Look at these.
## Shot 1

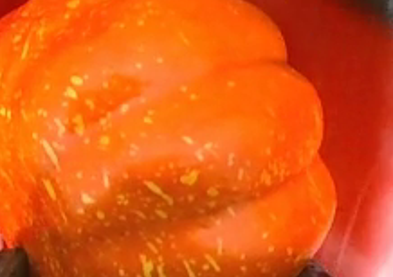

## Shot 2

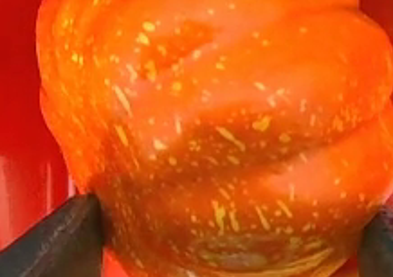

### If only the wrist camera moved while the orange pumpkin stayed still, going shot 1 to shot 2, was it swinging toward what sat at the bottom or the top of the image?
the bottom

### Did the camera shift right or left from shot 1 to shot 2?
left

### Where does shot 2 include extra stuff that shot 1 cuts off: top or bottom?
bottom

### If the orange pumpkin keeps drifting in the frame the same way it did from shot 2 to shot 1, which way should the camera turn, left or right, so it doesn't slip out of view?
left

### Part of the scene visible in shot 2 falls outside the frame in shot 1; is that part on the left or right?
left

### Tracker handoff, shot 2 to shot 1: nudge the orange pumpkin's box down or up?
down

